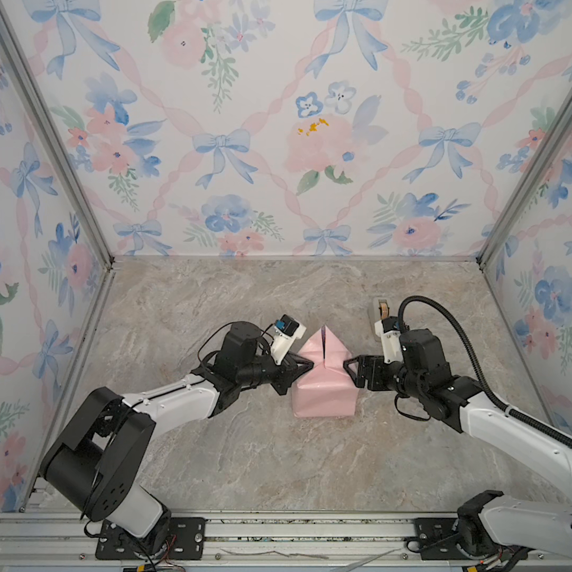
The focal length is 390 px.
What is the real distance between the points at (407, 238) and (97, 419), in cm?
104.6
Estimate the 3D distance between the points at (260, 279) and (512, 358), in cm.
71.6
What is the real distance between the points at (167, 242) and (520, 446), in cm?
104.8
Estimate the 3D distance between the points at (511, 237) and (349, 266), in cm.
47.9
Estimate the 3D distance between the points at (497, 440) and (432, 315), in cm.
60.1
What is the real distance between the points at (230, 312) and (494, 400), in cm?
71.1
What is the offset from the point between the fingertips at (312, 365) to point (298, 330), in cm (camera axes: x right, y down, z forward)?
-3.3, -8.1, -7.6
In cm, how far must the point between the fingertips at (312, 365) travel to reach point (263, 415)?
18.3
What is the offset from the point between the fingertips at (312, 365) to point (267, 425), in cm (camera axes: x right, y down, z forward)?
-9.6, 14.8, 5.8
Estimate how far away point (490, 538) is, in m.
0.64
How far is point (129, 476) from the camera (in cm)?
47.1
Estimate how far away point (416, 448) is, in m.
0.88
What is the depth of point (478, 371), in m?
0.59
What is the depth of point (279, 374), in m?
0.78
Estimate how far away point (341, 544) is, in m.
0.76
